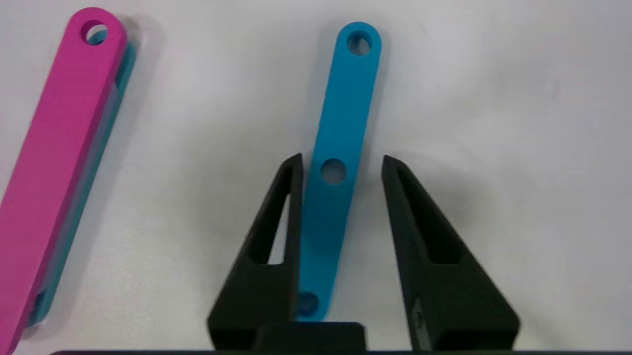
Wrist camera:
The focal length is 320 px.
Operator: Distance from the loose blue strip at [346, 113] to pixel [14, 90]?
Robot: Just about 0.115 meters.
Operator: Give me the depth of the loose blue strip at [346, 113].
Robot: Close to 0.114 meters.
Operator: Given 0.05 meters, is pixel [184, 111] nearer the camera than that? Answer yes or no.
Robot: No.
Operator: Can you tell if pixel [51, 328] is more than 0.07 meters away from the camera? Answer yes or no.
Robot: Yes.
Operator: i need the depth for pixel [494, 77]
Robot: That's 0.117 meters.
